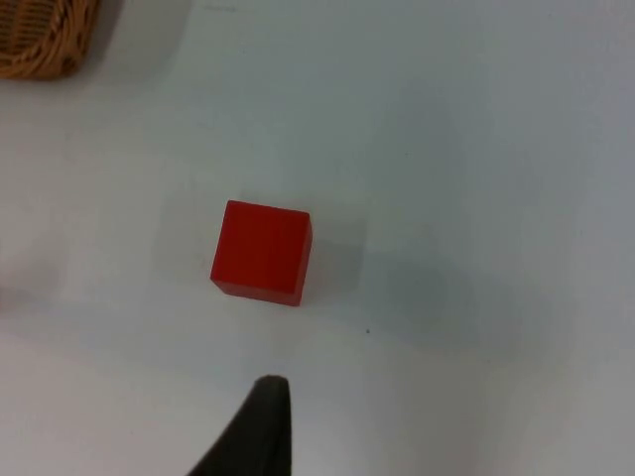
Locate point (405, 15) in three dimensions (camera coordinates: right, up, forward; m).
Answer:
(0.063, 0.171, 0.434)

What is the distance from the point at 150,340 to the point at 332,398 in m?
0.12

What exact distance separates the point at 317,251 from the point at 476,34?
193 millimetres

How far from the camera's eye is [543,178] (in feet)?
1.30

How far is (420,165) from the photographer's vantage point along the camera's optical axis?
0.40m

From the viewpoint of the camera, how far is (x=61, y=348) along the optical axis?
37.6 centimetres

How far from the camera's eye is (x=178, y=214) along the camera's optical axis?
1.306ft

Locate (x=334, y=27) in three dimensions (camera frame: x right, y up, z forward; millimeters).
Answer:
(13, 163, 433)

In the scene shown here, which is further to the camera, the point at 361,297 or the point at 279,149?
the point at 279,149

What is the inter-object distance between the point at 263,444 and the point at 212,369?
29.1 cm

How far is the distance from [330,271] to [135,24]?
0.763 feet

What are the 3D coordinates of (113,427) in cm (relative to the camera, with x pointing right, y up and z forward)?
(-12.0, -10.3, 36.2)

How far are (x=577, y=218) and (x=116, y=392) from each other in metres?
0.31

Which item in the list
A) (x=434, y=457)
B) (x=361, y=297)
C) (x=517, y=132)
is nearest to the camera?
(x=434, y=457)

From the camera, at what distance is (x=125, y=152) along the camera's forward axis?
412mm

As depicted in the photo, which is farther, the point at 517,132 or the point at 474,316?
the point at 517,132

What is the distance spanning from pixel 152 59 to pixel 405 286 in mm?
240

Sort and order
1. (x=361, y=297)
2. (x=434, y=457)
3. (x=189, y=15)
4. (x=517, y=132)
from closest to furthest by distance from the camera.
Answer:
(x=434, y=457), (x=361, y=297), (x=517, y=132), (x=189, y=15)

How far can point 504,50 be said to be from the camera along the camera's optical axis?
423 mm

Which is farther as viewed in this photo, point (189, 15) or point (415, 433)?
point (189, 15)

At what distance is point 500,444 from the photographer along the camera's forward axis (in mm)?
350

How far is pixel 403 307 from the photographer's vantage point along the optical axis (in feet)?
1.23

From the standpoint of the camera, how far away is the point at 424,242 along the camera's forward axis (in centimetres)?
38.6
